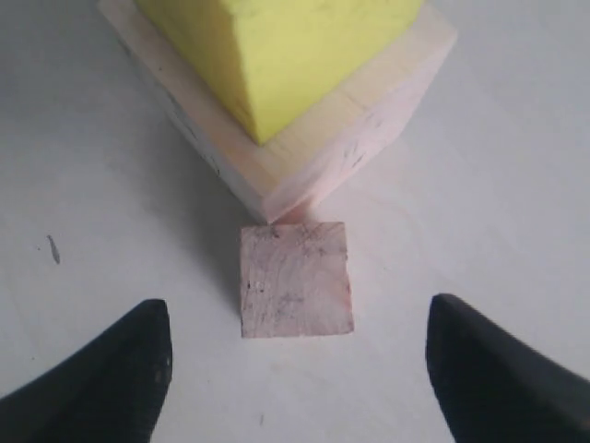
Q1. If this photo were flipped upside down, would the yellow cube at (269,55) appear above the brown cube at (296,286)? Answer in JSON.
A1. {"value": "no"}

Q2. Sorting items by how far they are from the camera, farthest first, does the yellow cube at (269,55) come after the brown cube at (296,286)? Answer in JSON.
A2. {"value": "yes"}

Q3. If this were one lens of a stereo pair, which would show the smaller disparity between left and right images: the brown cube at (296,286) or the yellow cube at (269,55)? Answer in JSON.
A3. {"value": "the brown cube"}

